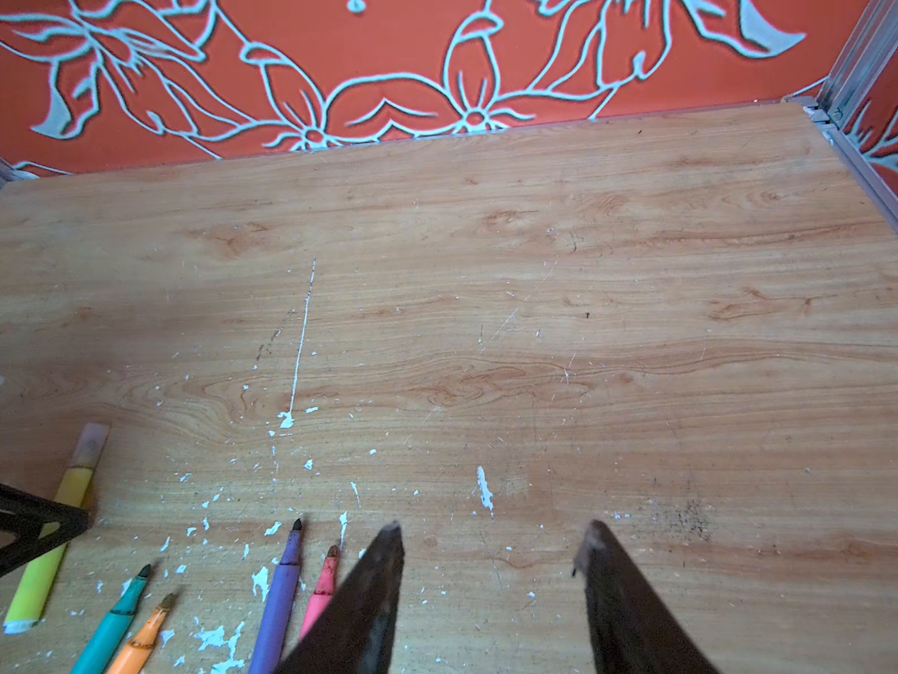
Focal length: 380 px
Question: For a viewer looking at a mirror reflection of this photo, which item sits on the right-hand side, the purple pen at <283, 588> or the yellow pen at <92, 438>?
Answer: the yellow pen

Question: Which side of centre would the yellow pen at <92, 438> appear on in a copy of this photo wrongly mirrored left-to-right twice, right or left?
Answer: left

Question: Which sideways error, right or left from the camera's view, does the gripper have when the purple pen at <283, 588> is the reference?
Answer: right

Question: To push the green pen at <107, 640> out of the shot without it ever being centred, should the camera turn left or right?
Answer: right

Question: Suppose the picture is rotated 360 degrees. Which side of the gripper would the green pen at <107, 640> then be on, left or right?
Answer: left

